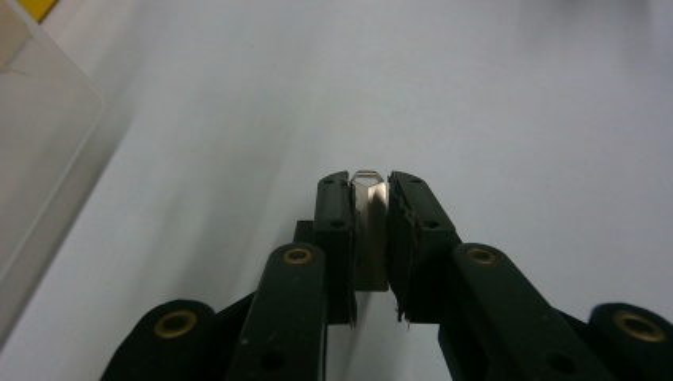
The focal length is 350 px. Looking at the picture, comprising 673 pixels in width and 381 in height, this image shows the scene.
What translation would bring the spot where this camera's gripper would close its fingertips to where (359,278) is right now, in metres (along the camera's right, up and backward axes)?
(-0.004, -0.016, 0.022)

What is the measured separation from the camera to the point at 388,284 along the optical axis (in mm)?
92

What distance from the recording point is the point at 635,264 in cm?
12.5

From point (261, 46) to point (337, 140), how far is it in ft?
0.195

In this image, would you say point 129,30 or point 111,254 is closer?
point 111,254

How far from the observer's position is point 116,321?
11.4 cm

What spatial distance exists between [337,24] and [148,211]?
0.384 ft

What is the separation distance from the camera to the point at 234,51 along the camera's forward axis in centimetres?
15.6

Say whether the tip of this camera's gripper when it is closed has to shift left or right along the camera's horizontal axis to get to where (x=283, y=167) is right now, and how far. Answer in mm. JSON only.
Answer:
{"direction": "left", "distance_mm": 31}

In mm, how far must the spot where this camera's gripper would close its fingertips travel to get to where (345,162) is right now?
31

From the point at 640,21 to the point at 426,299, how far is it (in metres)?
0.189

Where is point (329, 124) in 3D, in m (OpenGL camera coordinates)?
(-0.003, 0.027, -0.143)

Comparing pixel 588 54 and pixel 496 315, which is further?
pixel 588 54

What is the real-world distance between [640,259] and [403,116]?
0.103m

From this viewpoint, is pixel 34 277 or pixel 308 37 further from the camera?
pixel 308 37

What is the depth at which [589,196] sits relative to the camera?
13.4 cm

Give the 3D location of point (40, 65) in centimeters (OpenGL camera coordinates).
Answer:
(-13.1, 5.5, -15.1)

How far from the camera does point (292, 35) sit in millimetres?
160

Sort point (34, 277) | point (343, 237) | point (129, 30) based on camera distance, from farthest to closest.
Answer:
point (129, 30) → point (34, 277) → point (343, 237)

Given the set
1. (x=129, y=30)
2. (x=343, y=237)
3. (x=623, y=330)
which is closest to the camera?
(x=623, y=330)

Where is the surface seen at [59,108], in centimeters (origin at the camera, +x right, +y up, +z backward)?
(-11.6, 3.4, -14.3)

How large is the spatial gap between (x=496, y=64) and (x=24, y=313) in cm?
20.7

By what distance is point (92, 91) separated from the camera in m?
0.147

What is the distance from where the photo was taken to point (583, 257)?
0.411ft

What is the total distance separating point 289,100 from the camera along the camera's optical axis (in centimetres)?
14.7

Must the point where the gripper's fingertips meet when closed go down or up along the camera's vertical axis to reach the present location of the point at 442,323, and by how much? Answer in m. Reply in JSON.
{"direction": "down", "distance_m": 0.022}

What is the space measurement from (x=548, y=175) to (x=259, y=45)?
13.6cm
